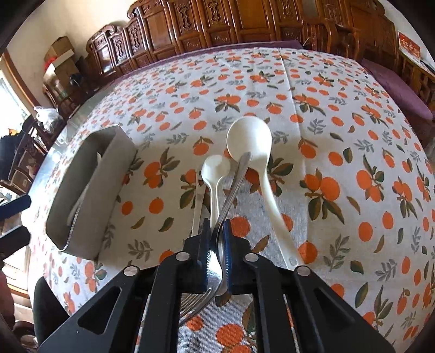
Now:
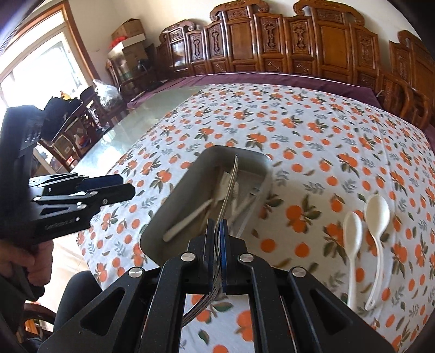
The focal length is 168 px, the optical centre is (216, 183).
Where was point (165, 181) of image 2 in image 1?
hidden
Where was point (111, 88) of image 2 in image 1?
[50, 110]
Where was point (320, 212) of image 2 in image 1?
[179, 161]
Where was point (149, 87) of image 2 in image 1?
[84, 99]
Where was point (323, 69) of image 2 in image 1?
[243, 34]
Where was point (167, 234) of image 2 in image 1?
[68, 219]
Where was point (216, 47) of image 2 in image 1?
[137, 43]
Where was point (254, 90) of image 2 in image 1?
[155, 72]
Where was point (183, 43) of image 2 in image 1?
[108, 48]
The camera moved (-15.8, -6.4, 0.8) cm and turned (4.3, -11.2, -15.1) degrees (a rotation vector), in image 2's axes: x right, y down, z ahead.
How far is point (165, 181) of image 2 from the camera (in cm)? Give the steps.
Same point in image 1: hidden, so can't triangulate
Depth ≈ 34.4 cm
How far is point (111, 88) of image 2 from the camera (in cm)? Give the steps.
Same point in image 1: (50, 110)
Lens distortion: too large to triangulate
Depth ≈ 138.4 cm
